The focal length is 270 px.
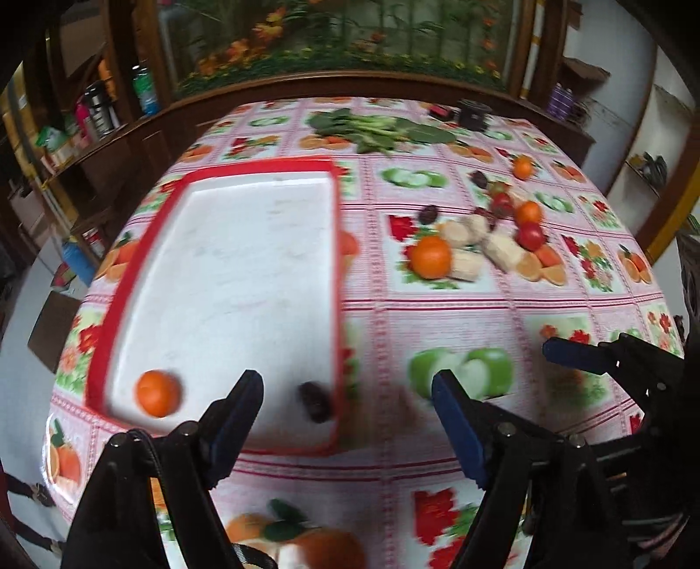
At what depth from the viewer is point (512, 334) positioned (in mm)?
191

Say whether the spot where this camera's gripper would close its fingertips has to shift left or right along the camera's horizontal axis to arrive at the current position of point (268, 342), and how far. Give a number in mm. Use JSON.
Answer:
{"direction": "left", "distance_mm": 56}

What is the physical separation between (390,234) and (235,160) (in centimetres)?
27.6

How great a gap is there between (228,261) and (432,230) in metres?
0.20

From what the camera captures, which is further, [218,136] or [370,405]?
[218,136]

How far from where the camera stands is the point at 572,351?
0.13 m

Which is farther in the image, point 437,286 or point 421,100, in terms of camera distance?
point 421,100

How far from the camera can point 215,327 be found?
0.629 feet

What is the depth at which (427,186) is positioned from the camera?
29.6cm

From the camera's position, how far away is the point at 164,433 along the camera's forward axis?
144 mm

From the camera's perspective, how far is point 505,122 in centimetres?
48.5

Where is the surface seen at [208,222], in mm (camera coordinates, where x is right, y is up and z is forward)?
(-152, 87, 260)

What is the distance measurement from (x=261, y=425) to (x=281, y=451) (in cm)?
3.3

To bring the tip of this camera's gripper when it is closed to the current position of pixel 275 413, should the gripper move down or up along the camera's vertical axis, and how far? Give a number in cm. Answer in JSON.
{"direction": "down", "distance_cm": 3.7}

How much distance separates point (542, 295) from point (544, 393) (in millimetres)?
100

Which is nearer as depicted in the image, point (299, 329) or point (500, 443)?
point (500, 443)

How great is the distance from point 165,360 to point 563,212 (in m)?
0.52

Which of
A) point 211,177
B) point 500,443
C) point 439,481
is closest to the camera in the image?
point 500,443

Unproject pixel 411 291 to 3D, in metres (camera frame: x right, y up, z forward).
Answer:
(0.052, 0.008, 0.214)

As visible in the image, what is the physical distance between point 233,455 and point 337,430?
69 millimetres

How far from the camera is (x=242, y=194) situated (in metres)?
0.29

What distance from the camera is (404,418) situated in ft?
0.53

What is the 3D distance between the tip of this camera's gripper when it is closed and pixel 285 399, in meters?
0.06

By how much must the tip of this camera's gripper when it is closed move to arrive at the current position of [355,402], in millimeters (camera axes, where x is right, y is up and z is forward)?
(6, -31, 36)

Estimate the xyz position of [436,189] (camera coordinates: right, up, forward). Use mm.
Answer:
(109, 136, 293)

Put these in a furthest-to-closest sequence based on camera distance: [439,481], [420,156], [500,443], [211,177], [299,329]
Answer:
1. [420,156]
2. [211,177]
3. [299,329]
4. [439,481]
5. [500,443]

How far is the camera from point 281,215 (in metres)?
0.26
